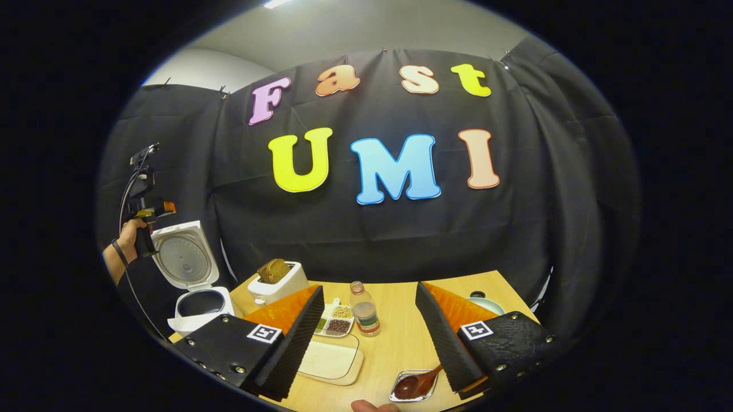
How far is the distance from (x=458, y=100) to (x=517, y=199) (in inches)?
23.10

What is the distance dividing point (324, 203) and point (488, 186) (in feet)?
2.379

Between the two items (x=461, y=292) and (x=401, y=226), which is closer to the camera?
(x=461, y=292)

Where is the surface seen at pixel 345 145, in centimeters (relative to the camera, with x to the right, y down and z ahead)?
(-9.9, -31.7, 76.0)

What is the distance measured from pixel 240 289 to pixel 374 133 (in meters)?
1.015

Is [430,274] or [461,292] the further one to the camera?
[430,274]

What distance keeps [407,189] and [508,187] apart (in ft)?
1.577

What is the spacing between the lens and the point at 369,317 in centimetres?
36.7

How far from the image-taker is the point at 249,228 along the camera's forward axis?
0.827 m

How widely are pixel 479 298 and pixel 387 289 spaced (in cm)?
33.7

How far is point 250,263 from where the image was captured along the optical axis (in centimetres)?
84.5

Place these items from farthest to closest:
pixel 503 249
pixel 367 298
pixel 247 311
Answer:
pixel 503 249
pixel 247 311
pixel 367 298

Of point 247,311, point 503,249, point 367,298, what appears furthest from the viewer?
point 503,249

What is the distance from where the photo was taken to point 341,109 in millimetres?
740

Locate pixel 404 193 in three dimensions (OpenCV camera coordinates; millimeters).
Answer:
(148, -71, 743)

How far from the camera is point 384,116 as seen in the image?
0.725 m

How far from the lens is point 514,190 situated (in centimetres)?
64.1

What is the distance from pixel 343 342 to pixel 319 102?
1074 millimetres

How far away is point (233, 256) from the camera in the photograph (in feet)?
2.708

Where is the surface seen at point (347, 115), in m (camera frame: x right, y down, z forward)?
(-0.096, -0.483, 0.743)

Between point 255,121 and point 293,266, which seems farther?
point 255,121

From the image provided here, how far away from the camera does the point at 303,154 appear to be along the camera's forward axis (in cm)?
78.0

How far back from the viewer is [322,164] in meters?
0.775
